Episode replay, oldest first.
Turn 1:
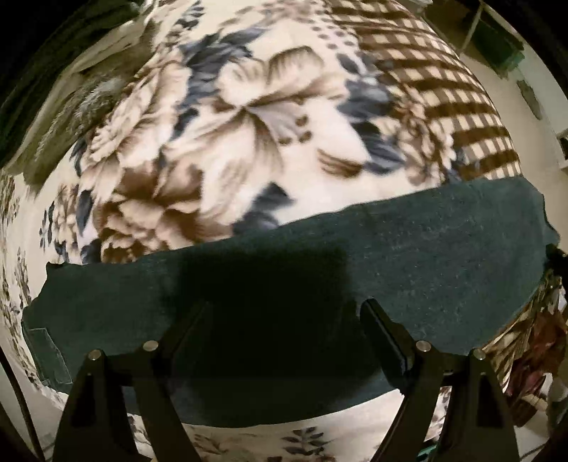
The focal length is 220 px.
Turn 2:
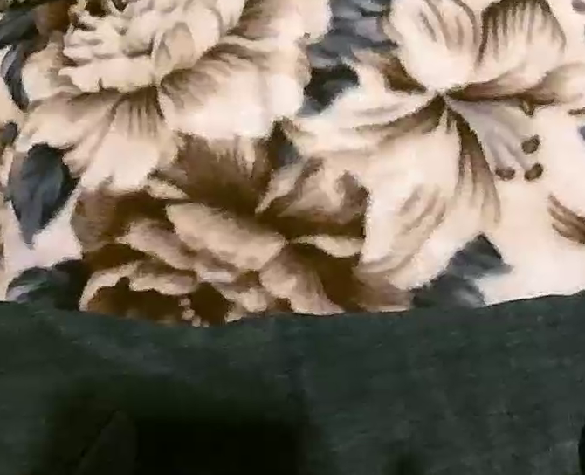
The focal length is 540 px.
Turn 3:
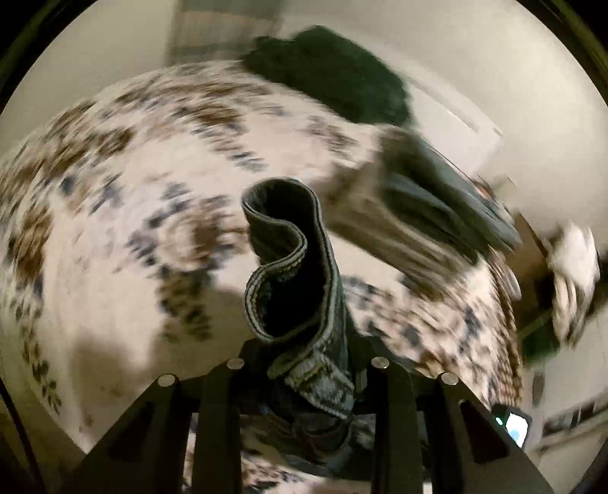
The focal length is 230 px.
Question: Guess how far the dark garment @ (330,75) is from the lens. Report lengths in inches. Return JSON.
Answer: {"result_in": 34.5}

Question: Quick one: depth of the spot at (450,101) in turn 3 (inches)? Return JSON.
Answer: {"result_in": 44.0}

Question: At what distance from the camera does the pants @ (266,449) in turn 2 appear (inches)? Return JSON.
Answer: {"result_in": 8.2}

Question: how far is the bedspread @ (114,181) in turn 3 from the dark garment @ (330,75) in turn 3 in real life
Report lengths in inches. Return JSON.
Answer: {"result_in": 41.0}

